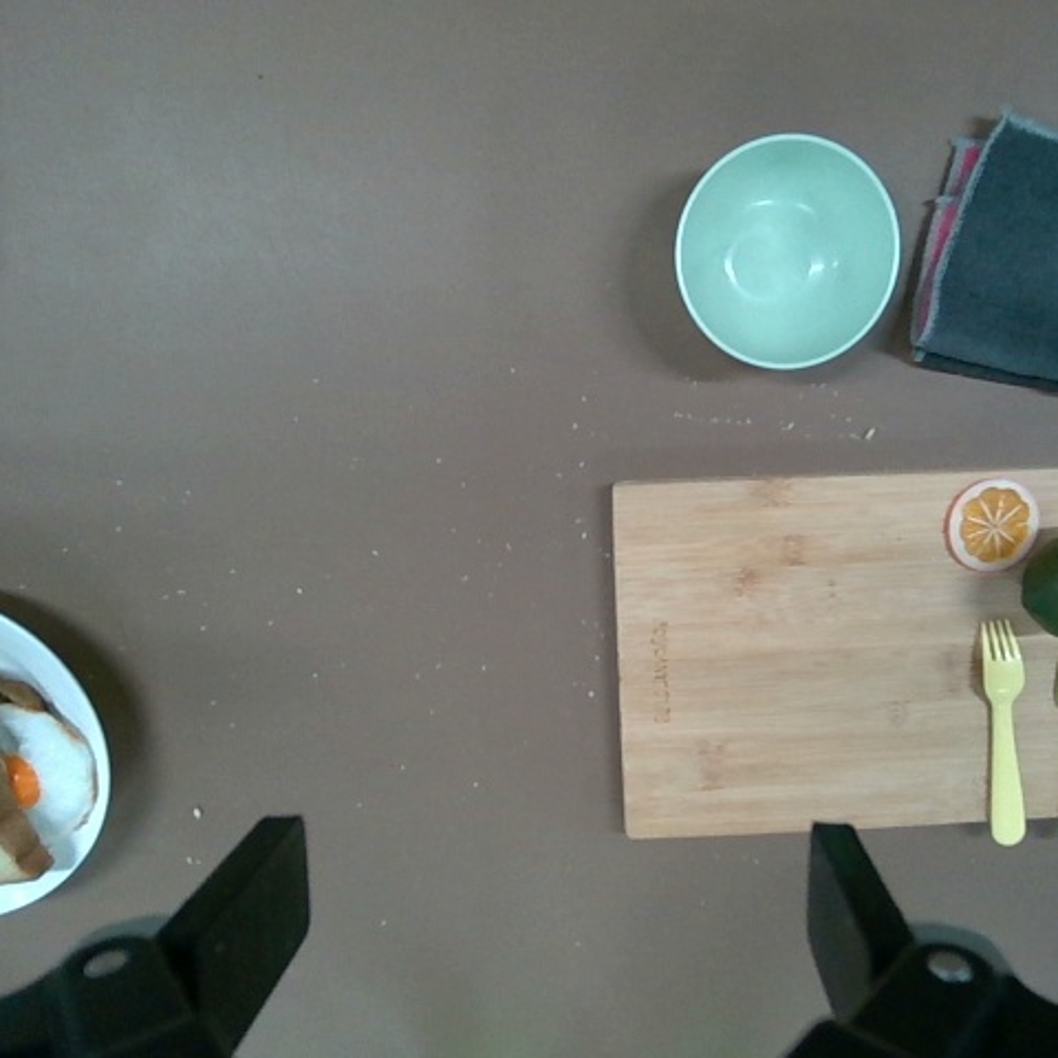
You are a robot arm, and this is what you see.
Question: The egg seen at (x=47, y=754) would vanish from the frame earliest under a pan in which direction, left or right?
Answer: Right.

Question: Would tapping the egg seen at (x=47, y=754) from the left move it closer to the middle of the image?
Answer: Yes.

